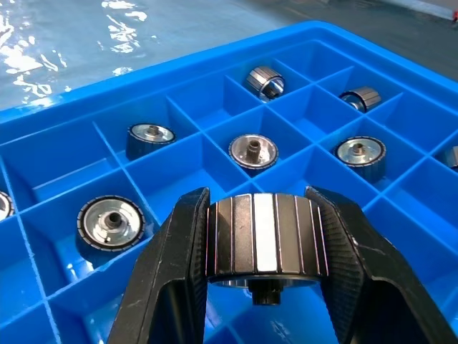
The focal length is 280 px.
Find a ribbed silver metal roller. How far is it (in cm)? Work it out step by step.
Position in the image: (266, 243)
Edge pixels: (207, 249), (324, 249)
Size in the image = 324 - 207 = 117 px
Real size ≈ 3.2 cm
Depth = focal length × real size / size in the image = 280 × 3.2 / 117 = 7.7 cm
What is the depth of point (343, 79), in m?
0.25
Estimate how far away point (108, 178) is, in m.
0.16
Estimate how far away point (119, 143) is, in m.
0.20
